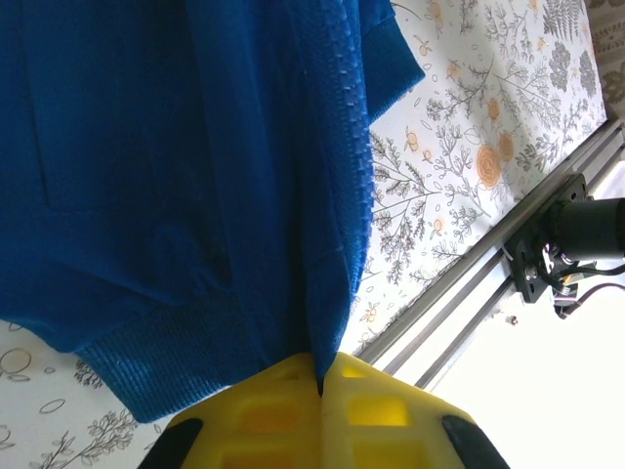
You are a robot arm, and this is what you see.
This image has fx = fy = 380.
how far apart the ribbed hem at column 195, row 361 and the spot at pixel column 319, row 328 Just about 0.071 meters.
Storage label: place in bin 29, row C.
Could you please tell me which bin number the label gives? Bin 29
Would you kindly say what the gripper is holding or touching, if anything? The gripper is pinching the lower edge of a blue garment.
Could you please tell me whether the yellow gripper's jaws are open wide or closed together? The yellow jaws are closed together.
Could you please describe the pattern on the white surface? It has dark line drawings of leafy sprigs with scattered orange round spots.
